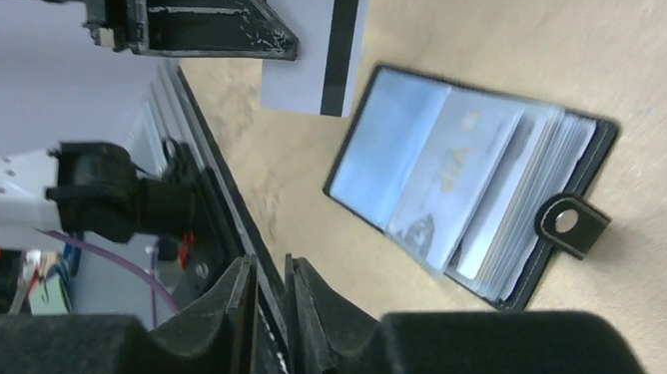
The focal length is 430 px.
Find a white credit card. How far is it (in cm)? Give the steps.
Location: (479, 118)
Opposite edges: (411, 254), (489, 96)
Size in pixels = √((489 - 411)² + (254 - 96)²) = 176 px
Physical size ≈ 9.5 cm
Distance from the camera = focal length × physical size / size in pixels = 430 × 9.5 / 176 = 23.2 cm
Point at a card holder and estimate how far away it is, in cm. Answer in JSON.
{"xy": [570, 223], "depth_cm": 16.6}
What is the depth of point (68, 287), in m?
0.844
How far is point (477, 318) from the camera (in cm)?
3.4
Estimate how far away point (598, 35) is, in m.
0.205
